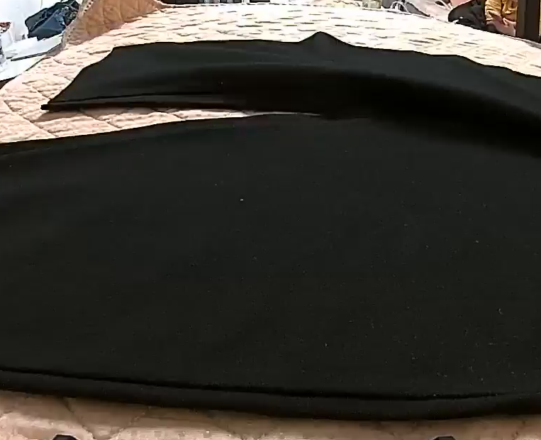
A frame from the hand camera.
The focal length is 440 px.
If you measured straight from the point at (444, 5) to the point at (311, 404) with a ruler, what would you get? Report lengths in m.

3.504 m

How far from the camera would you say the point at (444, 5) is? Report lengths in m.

2.862 m

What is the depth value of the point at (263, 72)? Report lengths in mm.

276 mm

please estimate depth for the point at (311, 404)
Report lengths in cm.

11.4 cm

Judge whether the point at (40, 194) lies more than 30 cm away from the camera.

no

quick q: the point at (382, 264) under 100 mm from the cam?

no

